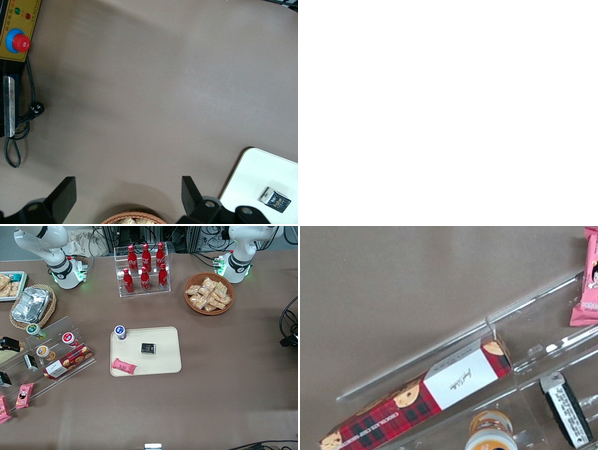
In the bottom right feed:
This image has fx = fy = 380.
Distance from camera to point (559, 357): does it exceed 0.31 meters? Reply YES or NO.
YES
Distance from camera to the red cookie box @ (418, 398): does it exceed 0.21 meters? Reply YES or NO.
YES
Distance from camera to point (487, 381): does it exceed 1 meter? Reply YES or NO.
NO
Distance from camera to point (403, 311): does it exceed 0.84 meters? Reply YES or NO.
NO
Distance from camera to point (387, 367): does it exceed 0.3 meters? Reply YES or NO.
YES
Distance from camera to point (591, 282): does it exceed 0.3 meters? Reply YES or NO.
YES
